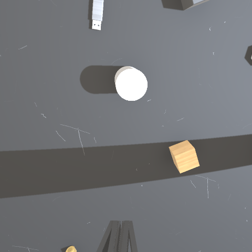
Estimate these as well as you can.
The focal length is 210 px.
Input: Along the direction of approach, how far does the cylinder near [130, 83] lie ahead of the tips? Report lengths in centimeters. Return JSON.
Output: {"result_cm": 21.5}
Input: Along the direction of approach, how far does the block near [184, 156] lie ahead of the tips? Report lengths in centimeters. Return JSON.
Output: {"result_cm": 23.9}
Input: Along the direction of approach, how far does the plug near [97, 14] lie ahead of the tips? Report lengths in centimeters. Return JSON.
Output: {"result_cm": 27.3}
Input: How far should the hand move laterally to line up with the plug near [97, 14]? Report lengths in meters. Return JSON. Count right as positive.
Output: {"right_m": -0.059}
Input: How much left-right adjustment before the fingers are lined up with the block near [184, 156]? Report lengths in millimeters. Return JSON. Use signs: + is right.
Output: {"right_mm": 77}
